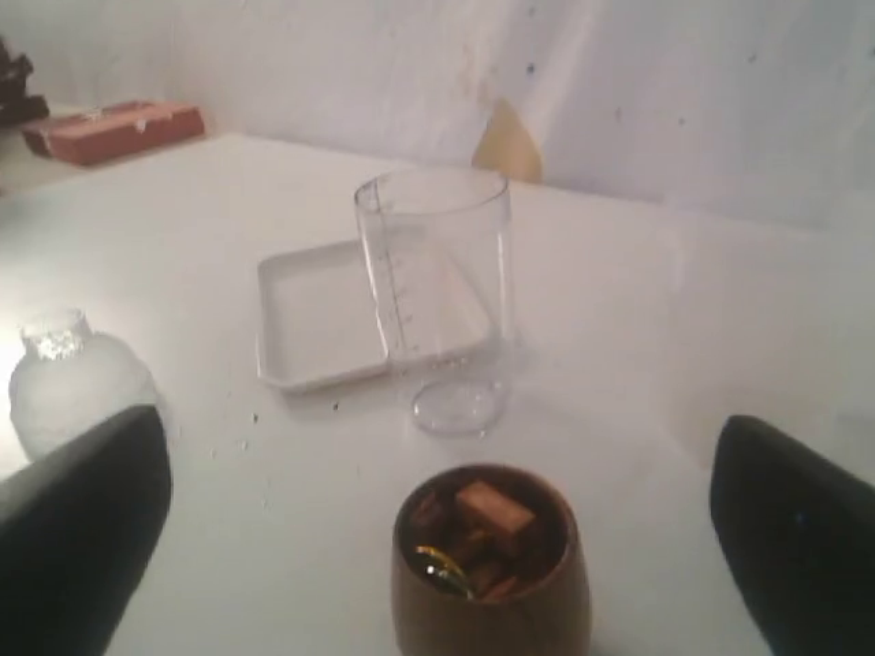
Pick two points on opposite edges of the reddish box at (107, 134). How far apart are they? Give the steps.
Real size: about 31.8 cm
Edge pixels: (31, 150), (201, 115)
Size in the image = sqrt((201 - 31)^2 + (150 - 115)^2) = 174 px
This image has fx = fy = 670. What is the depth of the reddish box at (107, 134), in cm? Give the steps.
Depth = focal length * real size / size in the image = 670 * 31.8 / 174 = 122.4 cm
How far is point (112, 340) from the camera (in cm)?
46.3
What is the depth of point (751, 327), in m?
0.51
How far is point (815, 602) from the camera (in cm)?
9.2
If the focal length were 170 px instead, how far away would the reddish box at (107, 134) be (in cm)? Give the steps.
Depth = focal length * real size / size in the image = 170 * 31.8 / 174 = 31.1 cm
